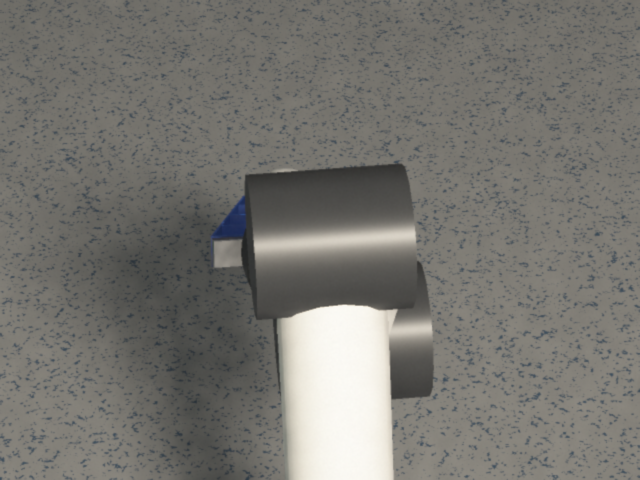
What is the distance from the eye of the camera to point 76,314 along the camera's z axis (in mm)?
1830

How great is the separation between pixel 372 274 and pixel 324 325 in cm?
3.8

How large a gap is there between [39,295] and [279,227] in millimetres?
703

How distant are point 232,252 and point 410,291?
26.0 centimetres

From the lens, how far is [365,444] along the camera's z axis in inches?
48.40

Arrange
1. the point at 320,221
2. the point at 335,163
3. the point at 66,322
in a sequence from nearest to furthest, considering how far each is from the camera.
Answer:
the point at 320,221, the point at 66,322, the point at 335,163

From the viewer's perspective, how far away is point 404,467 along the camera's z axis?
1668 millimetres

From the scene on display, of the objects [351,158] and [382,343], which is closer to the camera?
[382,343]

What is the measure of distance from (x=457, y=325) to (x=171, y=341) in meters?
0.210

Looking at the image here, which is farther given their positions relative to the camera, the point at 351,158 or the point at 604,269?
the point at 351,158

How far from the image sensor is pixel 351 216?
1181mm

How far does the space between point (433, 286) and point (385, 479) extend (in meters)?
0.613

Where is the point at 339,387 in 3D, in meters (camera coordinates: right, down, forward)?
(0.010, 0.073, 1.214)

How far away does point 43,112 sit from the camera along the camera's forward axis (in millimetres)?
2084

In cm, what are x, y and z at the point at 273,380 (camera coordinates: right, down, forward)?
(-3.3, 10.0, 175.5)

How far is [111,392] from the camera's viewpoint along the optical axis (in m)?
1.747

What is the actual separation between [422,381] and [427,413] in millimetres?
443

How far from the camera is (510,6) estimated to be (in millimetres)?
2228

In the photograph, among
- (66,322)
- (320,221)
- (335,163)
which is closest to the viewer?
(320,221)

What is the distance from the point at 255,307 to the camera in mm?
1209

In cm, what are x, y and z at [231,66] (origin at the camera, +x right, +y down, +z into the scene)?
(-7.7, -15.1, 214.5)

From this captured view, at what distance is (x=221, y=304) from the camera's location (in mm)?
1837
